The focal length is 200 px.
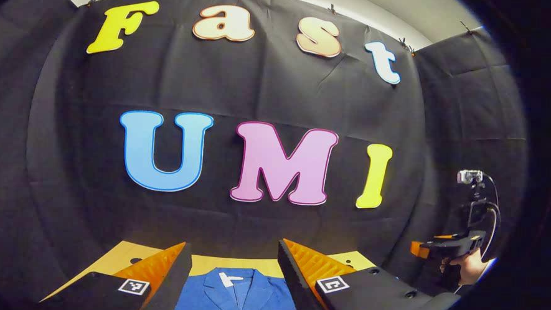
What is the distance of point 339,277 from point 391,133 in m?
0.897

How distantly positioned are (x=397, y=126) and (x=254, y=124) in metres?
0.672

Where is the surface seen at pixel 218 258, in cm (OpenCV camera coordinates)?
(-21.6, 49.5, 70.3)

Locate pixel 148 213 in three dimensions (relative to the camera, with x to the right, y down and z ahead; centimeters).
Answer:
(-46.6, 25.4, 60.7)

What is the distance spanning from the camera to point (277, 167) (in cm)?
69.3

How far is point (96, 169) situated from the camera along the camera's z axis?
51.7cm

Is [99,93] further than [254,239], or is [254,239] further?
[254,239]

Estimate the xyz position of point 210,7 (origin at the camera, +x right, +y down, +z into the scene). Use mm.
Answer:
(-199, -640, 530)

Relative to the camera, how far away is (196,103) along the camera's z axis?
0.593 m

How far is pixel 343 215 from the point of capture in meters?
0.802

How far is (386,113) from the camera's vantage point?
779mm

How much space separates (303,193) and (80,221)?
96.5 cm

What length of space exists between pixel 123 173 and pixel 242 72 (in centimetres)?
59.1

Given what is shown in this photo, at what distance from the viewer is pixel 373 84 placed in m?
0.744

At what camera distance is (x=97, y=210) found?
1.761ft

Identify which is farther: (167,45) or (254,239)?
(254,239)

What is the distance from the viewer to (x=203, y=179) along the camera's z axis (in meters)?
0.645

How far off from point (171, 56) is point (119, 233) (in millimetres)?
827

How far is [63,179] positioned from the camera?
44.2 centimetres

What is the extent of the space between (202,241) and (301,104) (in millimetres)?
709

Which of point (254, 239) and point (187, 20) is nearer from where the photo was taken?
point (187, 20)
